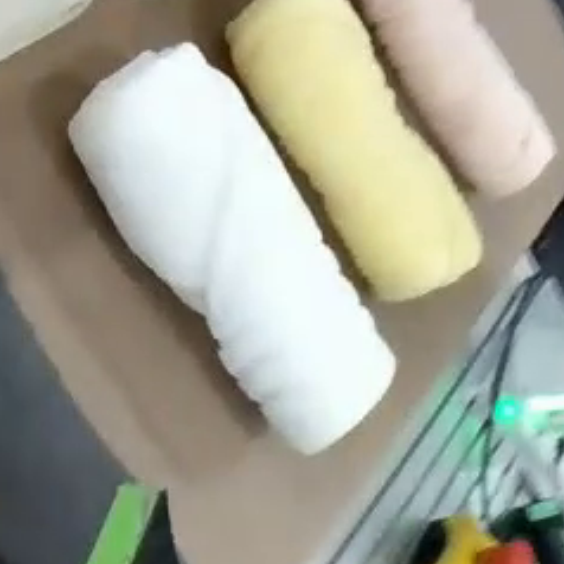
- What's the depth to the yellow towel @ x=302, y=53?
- Approx. 48 cm
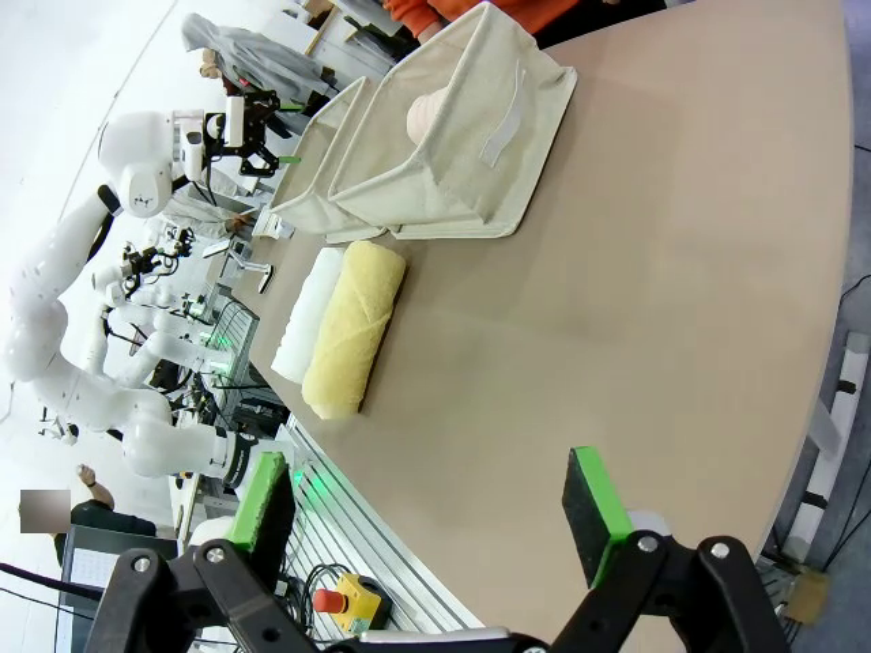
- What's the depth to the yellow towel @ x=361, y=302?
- Approx. 59 cm
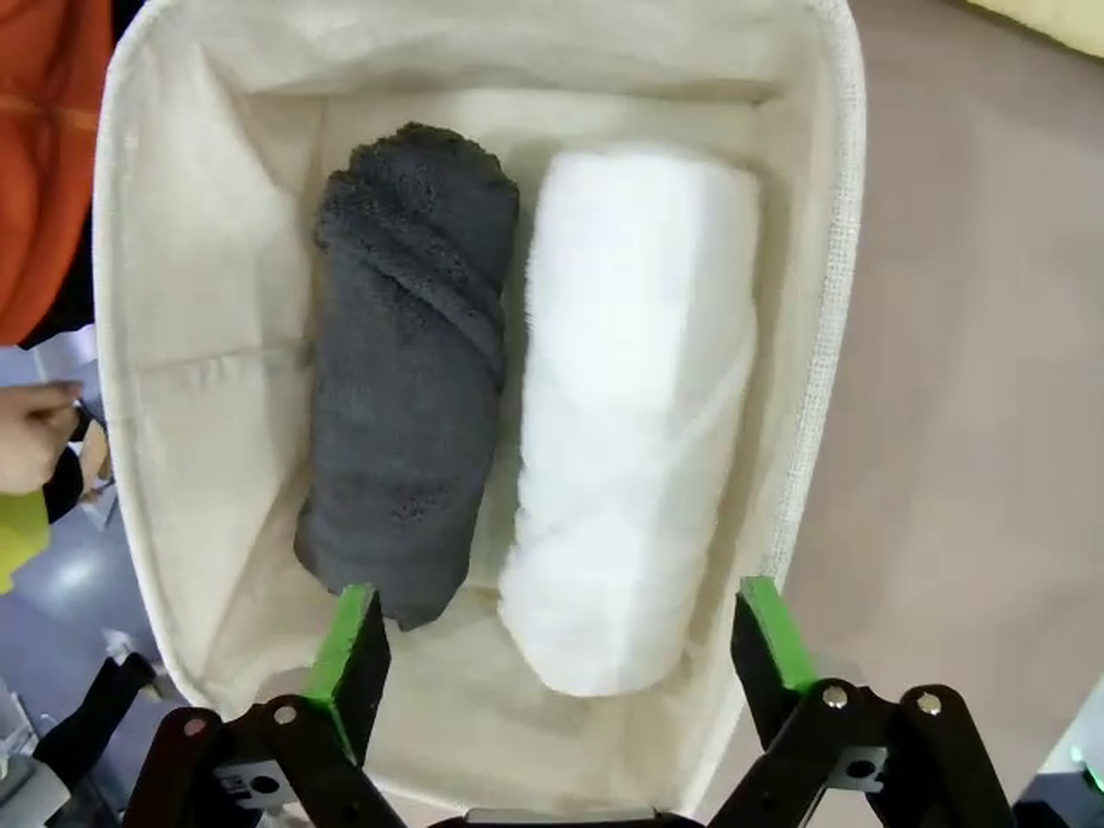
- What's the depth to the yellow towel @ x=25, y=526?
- Approx. 96 cm
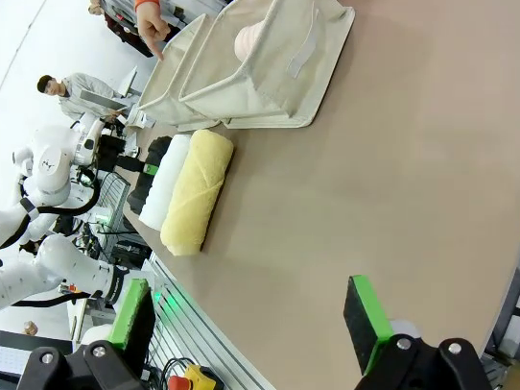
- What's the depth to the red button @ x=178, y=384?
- Approx. 63 cm
